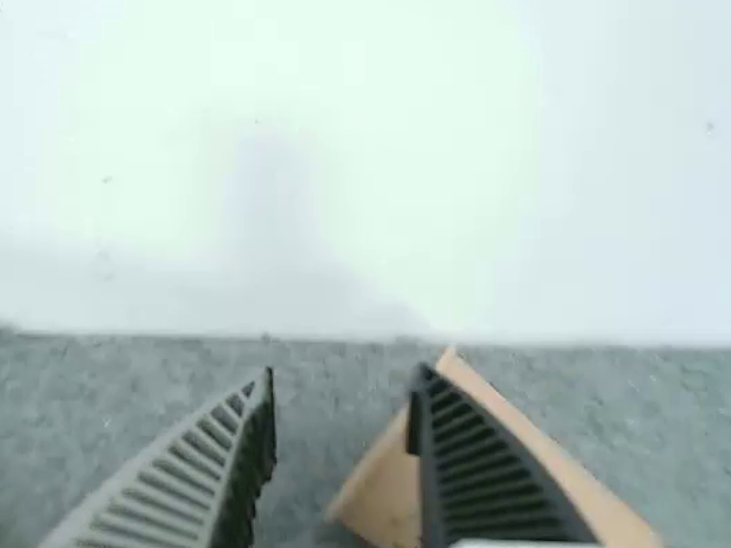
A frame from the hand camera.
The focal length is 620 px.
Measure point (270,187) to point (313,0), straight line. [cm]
7.3
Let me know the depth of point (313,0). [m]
0.205
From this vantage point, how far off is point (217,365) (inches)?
9.5
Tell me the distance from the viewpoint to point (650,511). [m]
0.247
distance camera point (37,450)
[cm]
19.7
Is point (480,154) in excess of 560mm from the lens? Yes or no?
No
